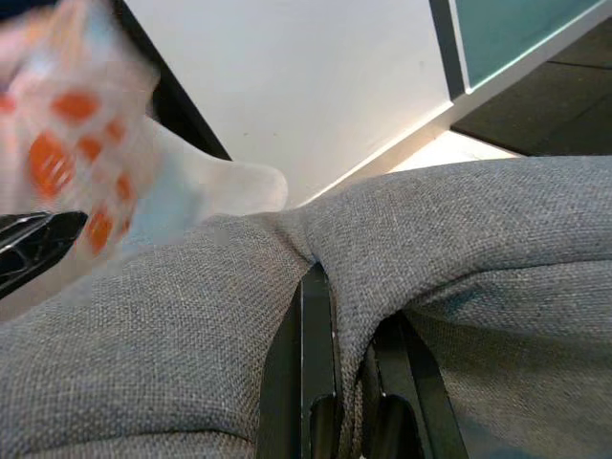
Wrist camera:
the pillow at column 316, row 249 camera depth:
11 cm
depth to the surface at column 538, row 261:
7 cm
the surface at column 529, row 393 vs the surface at column 427, row 369 farther:
the surface at column 529, row 393
the surface at column 404, row 276 z-depth:
8 cm
the surface at column 116, row 363 observed depth:
7 cm
the surface at column 326, row 212 observed depth:
11 cm
